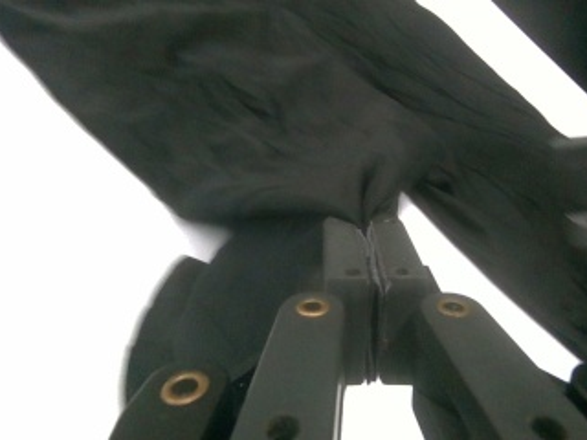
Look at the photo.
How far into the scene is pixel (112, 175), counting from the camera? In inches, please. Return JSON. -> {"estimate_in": 8.1}
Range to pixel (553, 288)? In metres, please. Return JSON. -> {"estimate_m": 0.264}
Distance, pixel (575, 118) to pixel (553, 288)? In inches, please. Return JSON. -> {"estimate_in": 8.4}
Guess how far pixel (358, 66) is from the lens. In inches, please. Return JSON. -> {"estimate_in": 11.8}
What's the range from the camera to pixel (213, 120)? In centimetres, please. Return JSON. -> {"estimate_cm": 23.3}
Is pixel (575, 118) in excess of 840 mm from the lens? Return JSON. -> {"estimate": false}
